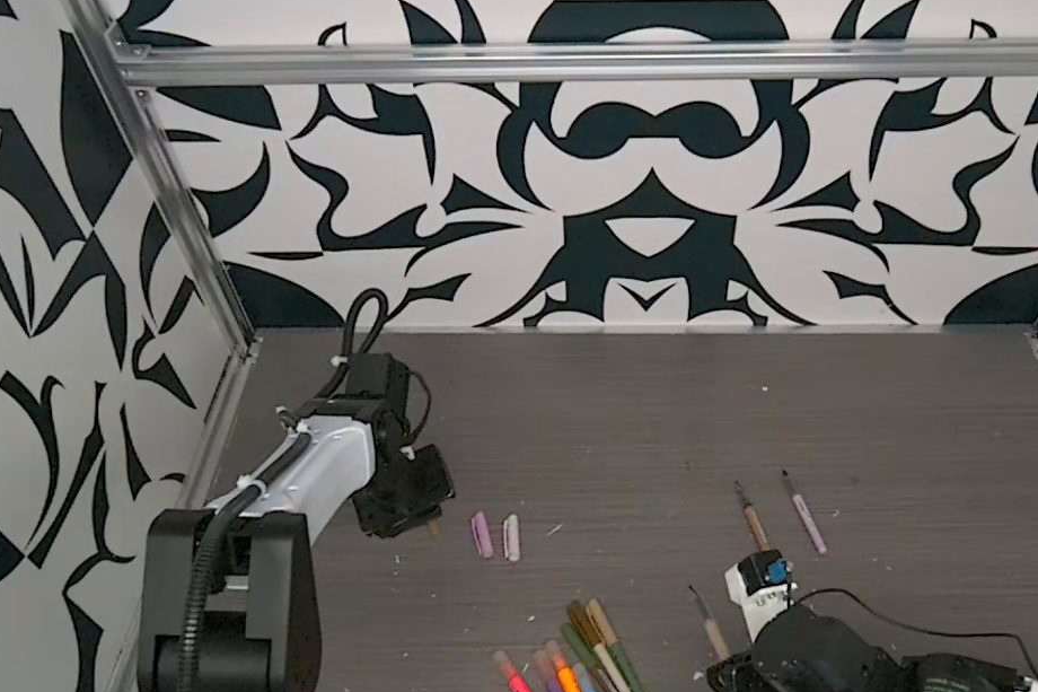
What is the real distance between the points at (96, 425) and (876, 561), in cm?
89.4
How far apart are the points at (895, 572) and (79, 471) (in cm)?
91.5
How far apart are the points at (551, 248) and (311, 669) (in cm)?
74.1
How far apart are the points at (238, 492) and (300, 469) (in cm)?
5.2
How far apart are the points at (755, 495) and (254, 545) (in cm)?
66.8
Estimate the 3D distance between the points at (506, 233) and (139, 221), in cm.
44.7
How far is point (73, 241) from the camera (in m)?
0.904
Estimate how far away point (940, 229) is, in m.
1.156
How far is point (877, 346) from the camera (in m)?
1.256
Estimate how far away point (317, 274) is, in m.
1.194
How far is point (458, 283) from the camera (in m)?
1.217
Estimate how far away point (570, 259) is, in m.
1.175
